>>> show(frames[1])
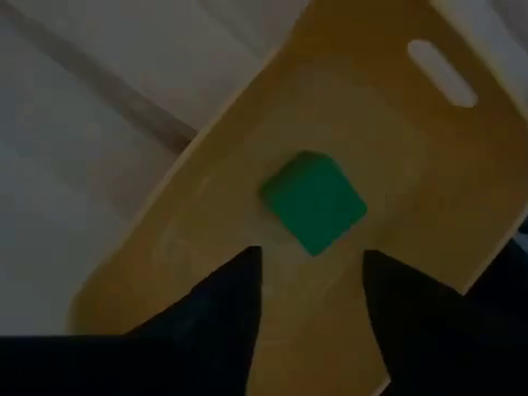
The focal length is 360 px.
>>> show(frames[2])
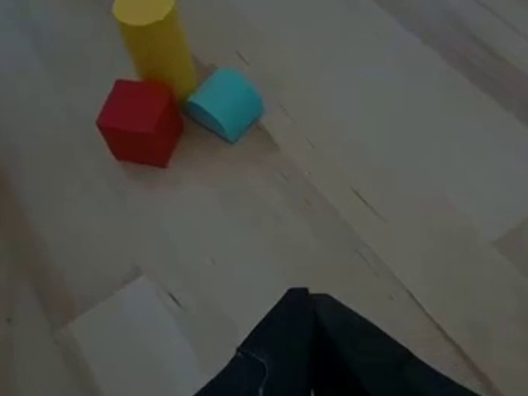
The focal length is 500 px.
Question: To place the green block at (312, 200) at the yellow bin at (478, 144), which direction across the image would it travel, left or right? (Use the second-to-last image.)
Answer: right

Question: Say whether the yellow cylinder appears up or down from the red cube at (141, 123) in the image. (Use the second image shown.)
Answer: up

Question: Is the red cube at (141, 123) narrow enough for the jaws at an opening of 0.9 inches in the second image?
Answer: no

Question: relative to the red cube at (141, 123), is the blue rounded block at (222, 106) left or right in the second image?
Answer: right

